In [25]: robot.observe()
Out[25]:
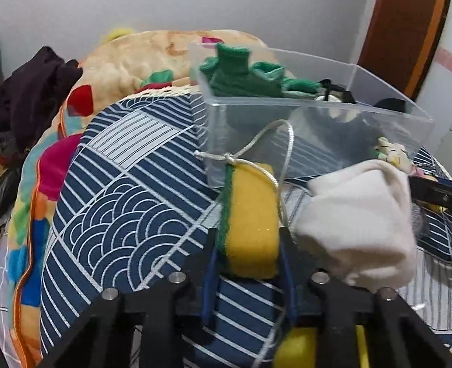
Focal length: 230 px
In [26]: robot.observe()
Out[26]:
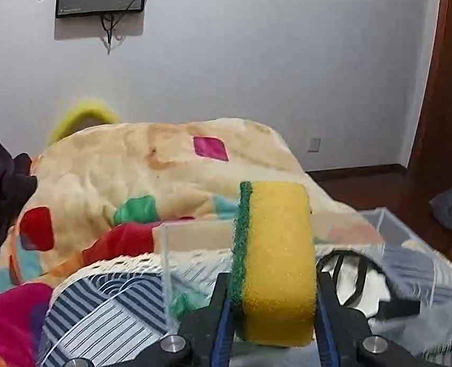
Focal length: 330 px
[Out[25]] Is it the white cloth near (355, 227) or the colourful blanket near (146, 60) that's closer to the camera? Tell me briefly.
The white cloth, it seems.

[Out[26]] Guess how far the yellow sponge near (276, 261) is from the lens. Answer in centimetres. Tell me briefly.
Looks like 10.8 cm.

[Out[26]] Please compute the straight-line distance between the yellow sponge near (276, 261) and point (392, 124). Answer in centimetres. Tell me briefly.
About 232.2 cm.

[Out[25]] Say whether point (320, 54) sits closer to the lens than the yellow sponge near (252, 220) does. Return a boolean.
false

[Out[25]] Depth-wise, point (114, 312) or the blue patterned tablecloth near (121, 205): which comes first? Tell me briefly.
The nearer one is point (114, 312).

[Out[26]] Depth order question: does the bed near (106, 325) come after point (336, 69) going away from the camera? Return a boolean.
false

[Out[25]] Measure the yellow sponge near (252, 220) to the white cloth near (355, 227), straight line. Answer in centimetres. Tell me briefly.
Approximately 5.1 cm.

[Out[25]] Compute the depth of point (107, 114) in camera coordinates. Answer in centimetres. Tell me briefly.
Estimated at 23.9 cm.

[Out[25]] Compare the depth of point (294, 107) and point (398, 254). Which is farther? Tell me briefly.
Probably point (294, 107).

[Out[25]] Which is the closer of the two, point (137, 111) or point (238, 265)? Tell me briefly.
Going with point (238, 265).

